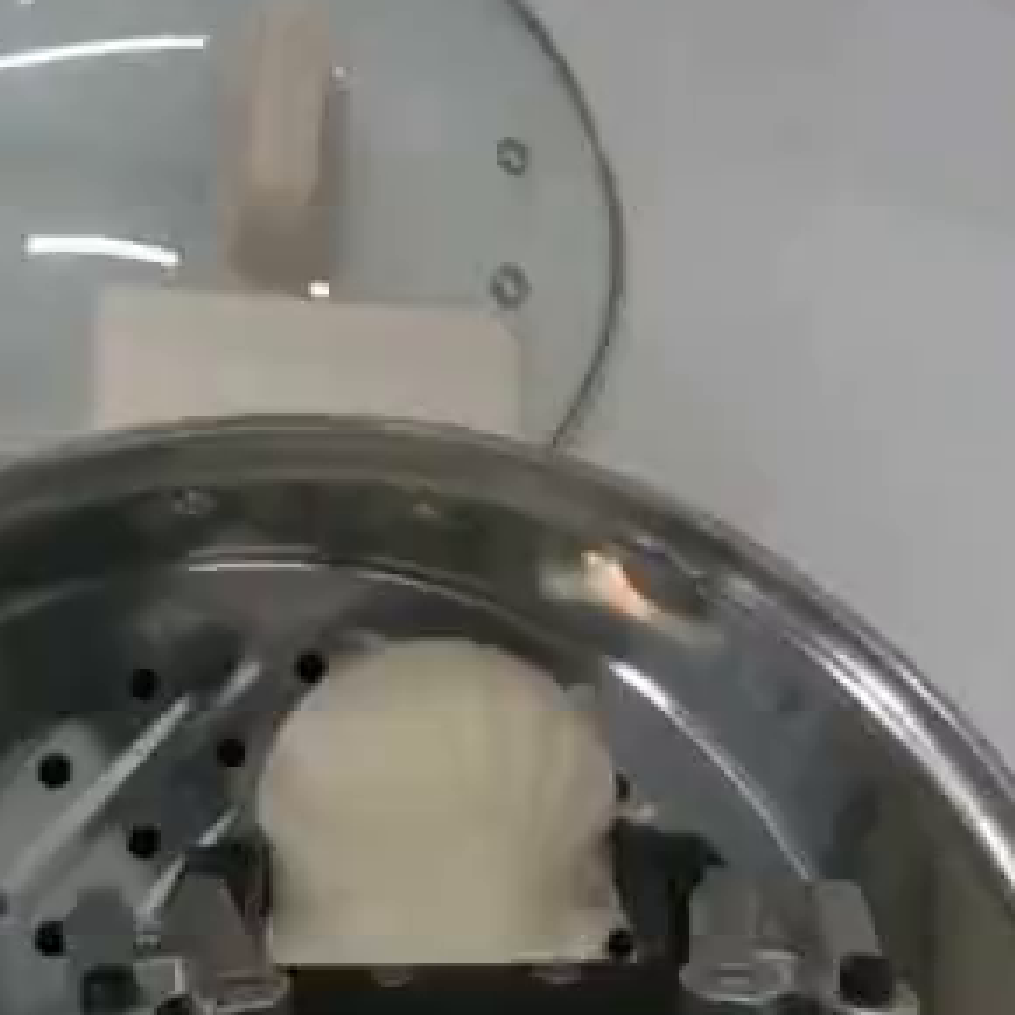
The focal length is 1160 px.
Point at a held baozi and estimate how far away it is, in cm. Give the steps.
Pixel: (439, 796)
Endpoints: (257, 801), (617, 801)
Size in pixels = 617 − 257 = 360 px
Real size ≈ 6.1 cm
Depth = focal length × real size / size in pixels = 1160 × 6.1 / 360 = 19.7 cm
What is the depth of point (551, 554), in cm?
20.9
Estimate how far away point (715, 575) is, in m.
0.200
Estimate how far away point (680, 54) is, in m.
0.490
